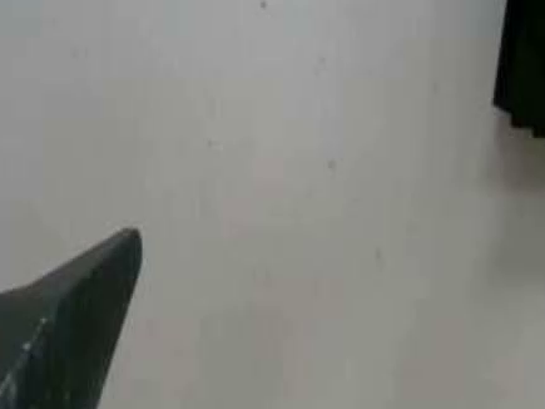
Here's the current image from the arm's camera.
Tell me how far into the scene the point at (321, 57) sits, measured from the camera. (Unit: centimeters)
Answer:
It's 50.7 centimeters away.
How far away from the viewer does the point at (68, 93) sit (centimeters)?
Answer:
Its depth is about 54.3 centimeters.
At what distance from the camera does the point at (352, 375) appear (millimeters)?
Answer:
About 580 millimeters.
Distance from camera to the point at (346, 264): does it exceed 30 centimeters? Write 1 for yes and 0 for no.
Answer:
1
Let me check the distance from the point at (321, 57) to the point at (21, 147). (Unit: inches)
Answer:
10.5 inches or so.
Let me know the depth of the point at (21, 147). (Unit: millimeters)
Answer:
Close to 560 millimeters.
